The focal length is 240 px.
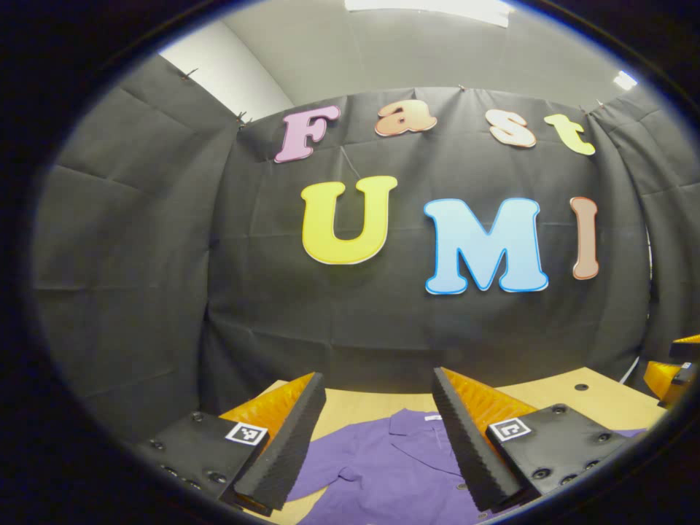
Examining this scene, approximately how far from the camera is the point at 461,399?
90mm

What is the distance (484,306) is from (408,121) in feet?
2.950

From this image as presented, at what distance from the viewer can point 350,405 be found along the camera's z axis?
568 millimetres

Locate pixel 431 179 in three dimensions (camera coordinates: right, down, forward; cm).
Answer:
(27.5, -33.1, 73.0)

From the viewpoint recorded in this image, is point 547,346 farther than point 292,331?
No

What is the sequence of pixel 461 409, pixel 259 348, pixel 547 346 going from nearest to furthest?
pixel 461 409, pixel 547 346, pixel 259 348

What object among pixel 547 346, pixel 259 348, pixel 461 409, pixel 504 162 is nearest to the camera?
pixel 461 409

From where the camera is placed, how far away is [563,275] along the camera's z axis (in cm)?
49.3

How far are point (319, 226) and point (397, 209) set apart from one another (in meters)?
0.282

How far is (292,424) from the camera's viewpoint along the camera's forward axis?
0.080 meters

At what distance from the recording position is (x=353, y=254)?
2.484ft

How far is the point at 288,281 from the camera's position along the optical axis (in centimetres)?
81.6

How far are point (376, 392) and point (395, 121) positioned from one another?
48.22 inches

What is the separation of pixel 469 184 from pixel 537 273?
0.404m

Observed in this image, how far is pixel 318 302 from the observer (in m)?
0.765

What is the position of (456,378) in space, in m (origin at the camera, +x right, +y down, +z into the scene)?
(0.064, 0.082, 0.117)

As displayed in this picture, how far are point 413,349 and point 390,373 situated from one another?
0.398 feet

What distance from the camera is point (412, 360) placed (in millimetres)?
637

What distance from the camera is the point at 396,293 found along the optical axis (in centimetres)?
68.8

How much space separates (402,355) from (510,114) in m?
1.198

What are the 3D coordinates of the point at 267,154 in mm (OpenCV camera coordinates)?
(-428, -612, 1016)

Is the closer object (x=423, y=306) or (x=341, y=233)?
(x=423, y=306)
